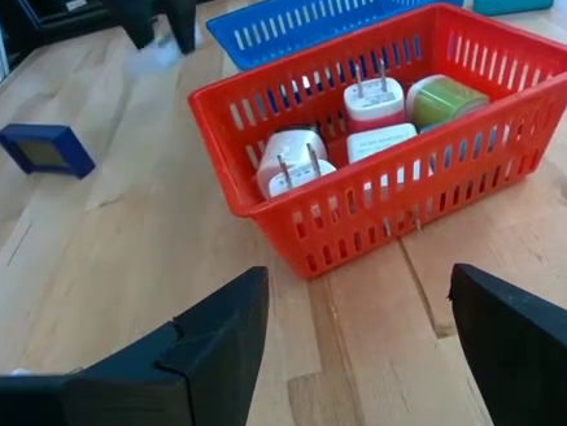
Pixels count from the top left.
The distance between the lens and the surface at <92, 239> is twenty-five centimetres.
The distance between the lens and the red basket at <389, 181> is sixteen centimetres.
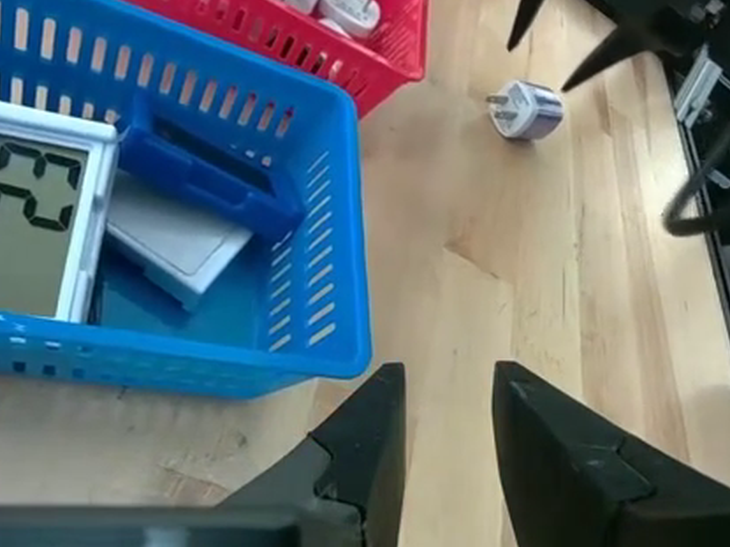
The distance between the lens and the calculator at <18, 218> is fifteen centimetres.
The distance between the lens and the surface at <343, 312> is seventeen centimetres.
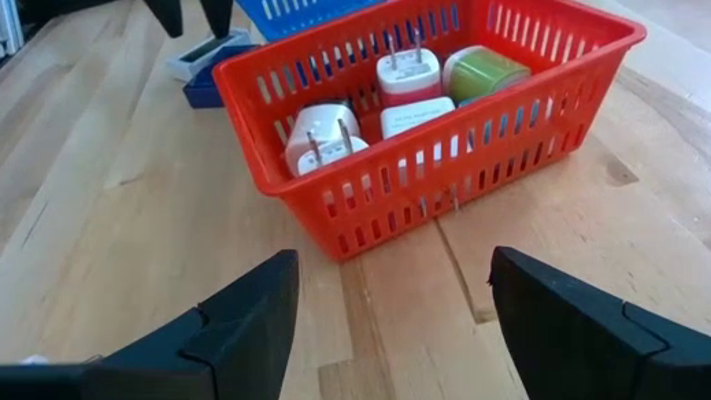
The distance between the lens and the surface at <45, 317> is twenty centimetres.
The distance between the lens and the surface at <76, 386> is three centimetres.
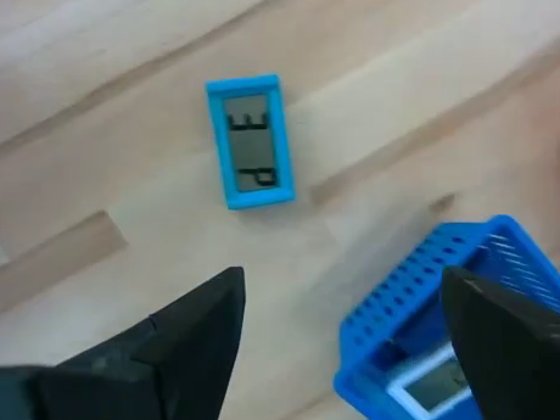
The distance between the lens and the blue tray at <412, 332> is eighteen centimetres.
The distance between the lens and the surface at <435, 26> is twenty-one centimetres.
